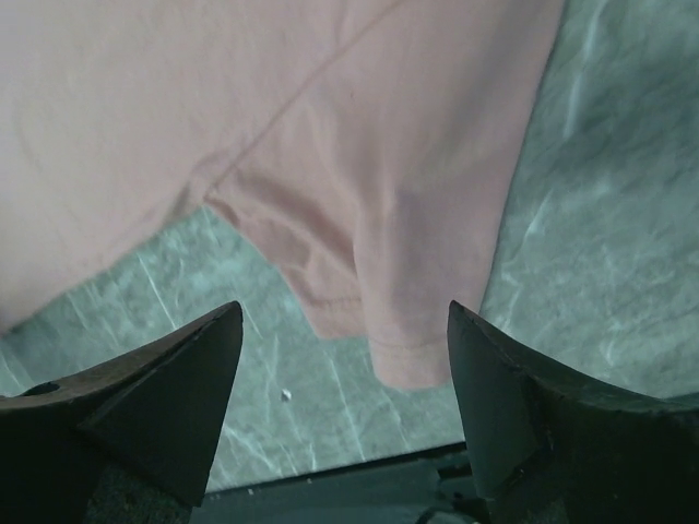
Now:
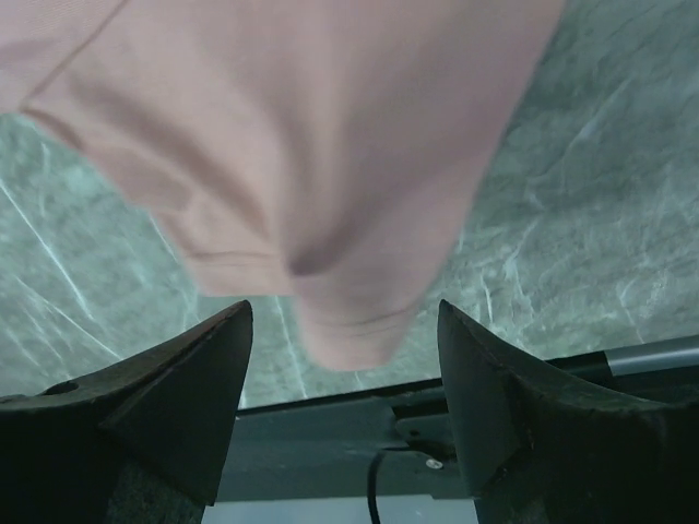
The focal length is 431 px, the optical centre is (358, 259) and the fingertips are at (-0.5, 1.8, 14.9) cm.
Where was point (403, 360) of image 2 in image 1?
[439, 422]
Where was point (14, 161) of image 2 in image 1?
[163, 270]
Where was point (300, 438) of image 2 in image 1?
[362, 503]
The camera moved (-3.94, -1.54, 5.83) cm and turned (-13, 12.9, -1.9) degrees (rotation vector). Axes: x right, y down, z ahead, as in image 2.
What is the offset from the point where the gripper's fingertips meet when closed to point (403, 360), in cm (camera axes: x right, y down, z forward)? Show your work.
In image 1: (439, 422)
Lens distortion: small
Corrected for the turn = (439, 422) rotated by (13, -12.9, 1.9) degrees = (335, 316)
Disparity in x = 335 - 403 = -68 px
Pixels from centre = 335 - 358 = -23 px
Depth = (focal length * move right - pixels from centre * move ahead) / disparity = (431 * (-3.94) - (-23) * 5.83) / (-68) = (-1698.14 - (-134.09)) / (-68) = -1564.05 / (-68) = 23.0 cm
Right of the camera = (x - centre x) * depth / focal length = (403 - 358) * 23.0 / 431 = 2.4 cm
Down from the camera = (y - centre y) * depth / focal length = (360 - 259) * 23.0 / 431 = 5.4 cm
Offset = (right, down, depth) - fingertips = (2.4, 5.4, 23.0) - (-0.5, 1.8, 14.9) = (2.9, 3.6, 8.1) cm
If I closed now, would that point be between the fingertips? no
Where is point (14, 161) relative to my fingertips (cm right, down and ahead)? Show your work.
In image 1: (163, 270)
Lens distortion: small, but there's too little parallax to triangulate reliably
Estimated depth ~ 19.5 cm
Right of the camera ~ -15.8 cm
Down from the camera ~ -4.5 cm
Offset = (right, down, depth) - fingertips = (-15.8, -4.5, 19.5) - (-0.5, 1.8, 14.9) = (-15.3, -6.3, 4.6) cm
If I closed now, would that point be between the fingertips? no
